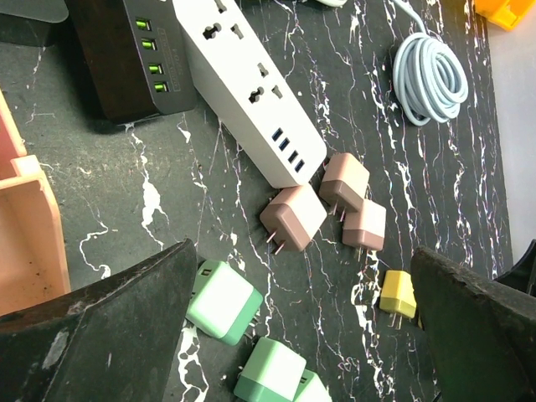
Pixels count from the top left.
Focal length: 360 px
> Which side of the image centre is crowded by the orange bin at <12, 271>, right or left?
Left.
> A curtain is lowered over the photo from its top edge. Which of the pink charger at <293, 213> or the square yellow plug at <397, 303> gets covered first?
The pink charger.
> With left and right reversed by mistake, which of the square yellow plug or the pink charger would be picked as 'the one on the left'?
The square yellow plug.
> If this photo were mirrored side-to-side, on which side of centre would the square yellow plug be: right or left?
Left.
